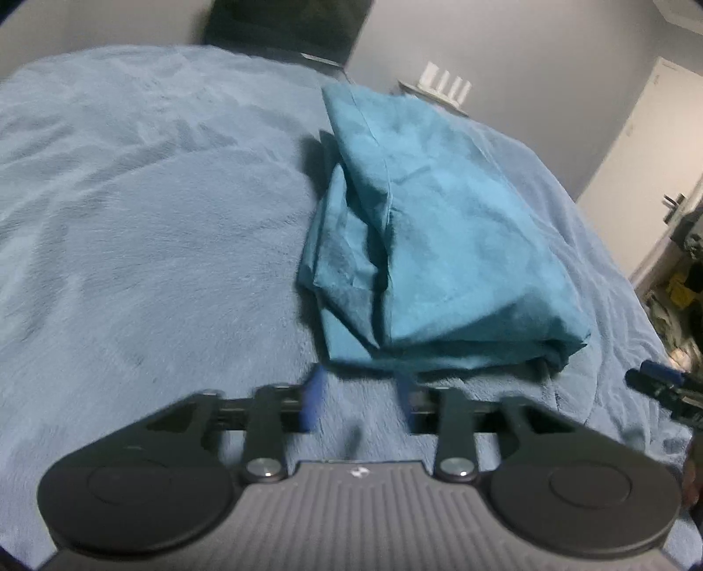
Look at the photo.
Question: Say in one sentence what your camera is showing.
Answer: A folded teal piece of fabric lies on a rumpled blue-grey sheet in a room with grey walls and a white door, with black gripper fingers in the foreground.

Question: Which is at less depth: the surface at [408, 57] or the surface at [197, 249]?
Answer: Should be the surface at [197, 249].

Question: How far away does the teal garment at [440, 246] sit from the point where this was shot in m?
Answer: It's about 0.256 meters away.

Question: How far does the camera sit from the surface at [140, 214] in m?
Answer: Depth: 0.211 meters.

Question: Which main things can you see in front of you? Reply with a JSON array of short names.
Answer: ["folded teal cloth item", "blue-grey sheet", "white door", "grey wall", "dark flat panel", "black gripper fingers"]

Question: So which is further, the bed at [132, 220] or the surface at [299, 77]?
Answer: That's the surface at [299, 77].

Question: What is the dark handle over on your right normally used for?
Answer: It is used for opening and closing a door.

